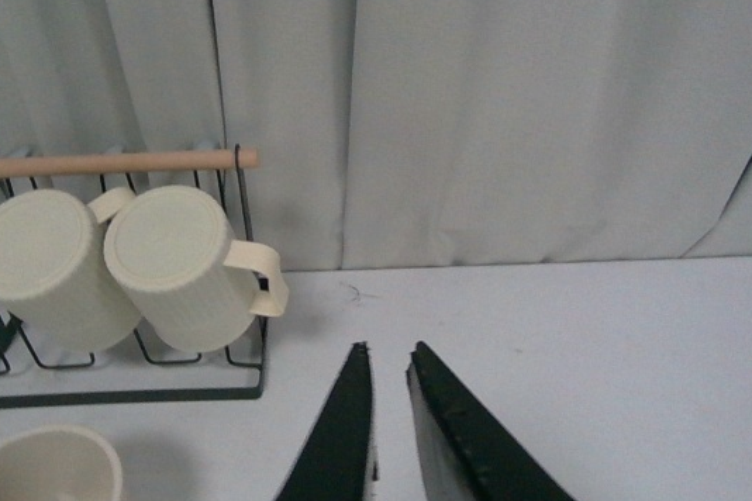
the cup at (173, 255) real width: 73 millimetres
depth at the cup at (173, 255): 323 millimetres
